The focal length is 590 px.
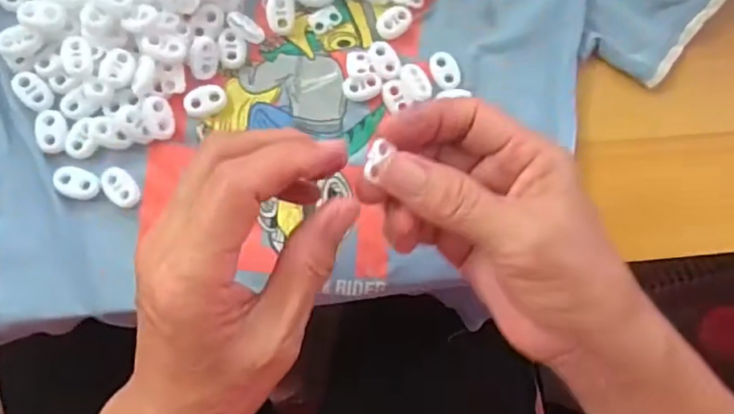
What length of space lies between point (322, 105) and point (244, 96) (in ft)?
0.141

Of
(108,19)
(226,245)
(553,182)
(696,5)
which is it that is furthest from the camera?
(696,5)

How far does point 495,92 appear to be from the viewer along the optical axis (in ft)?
1.115

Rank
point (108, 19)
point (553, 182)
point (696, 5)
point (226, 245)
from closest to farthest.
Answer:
point (226, 245) < point (553, 182) < point (108, 19) < point (696, 5)

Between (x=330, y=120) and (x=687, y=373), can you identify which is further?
(x=330, y=120)

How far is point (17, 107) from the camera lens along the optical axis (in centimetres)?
31.4

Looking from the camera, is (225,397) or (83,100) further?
(83,100)

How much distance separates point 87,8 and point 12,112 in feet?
0.220

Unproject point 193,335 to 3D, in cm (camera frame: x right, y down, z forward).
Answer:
(-6.2, 4.6, 21.4)

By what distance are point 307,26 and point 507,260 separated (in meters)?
0.186

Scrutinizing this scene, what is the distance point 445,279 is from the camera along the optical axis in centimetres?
32.1

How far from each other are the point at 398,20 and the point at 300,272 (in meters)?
0.176

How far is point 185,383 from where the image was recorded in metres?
0.222

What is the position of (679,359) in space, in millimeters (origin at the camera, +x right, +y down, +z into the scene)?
(132, 64, 244)

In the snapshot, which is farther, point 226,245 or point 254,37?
point 254,37

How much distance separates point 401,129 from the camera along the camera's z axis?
24.5 centimetres

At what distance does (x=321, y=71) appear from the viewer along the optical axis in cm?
33.7

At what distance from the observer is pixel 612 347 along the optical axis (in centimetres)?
23.8

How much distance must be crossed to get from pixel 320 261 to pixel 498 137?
0.305 feet

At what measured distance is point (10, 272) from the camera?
30.6cm

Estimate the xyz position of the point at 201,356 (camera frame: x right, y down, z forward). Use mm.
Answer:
(-60, 55, 218)

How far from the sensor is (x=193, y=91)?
0.322m

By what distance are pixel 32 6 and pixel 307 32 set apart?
13.8 centimetres
